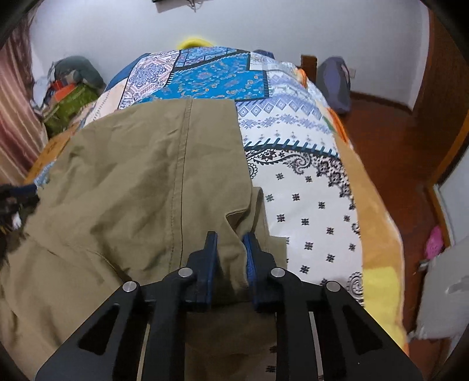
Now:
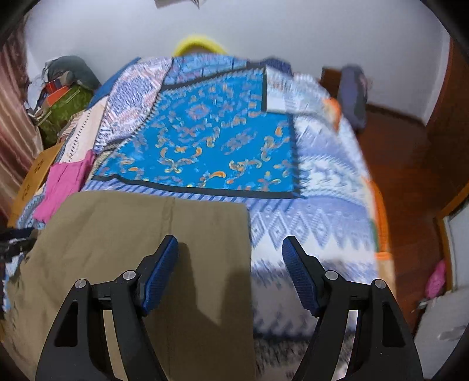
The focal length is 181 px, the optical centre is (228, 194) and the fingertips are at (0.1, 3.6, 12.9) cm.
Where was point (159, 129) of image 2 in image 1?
[178, 84]
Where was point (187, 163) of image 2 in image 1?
[199, 94]
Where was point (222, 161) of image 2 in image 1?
[222, 91]
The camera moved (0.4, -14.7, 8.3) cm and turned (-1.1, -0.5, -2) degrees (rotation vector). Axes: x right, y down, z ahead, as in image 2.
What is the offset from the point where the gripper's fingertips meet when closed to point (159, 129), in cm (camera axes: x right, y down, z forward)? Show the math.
Same point in image 1: (178, 84)
Lens distortion: too large to triangulate
Depth by eye ≈ 24.1 cm
Right of the camera ≈ -10.3 cm
Down from the camera ≈ -9.5 cm
From the fingertips = (right, down, depth) − fingertips = (-10.3, -9.5, 24.1) − (0.1, 3.6, 12.9) = (-10.4, -13.1, 11.2) cm
Would closing now pinch that exact spot? no
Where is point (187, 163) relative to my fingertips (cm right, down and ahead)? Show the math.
Same point in image 1: (199, 94)
Lens distortion: too large to triangulate
Depth by eye ≈ 19.4 cm
Right of the camera ≈ -4.6 cm
Down from the camera ≈ -3.5 cm
From the fingertips = (right, down, depth) − fingertips = (-4.6, -3.5, 19.4) − (0.1, 3.6, 12.9) = (-4.7, -7.1, 6.5) cm
Would closing now pinch that exact spot? no
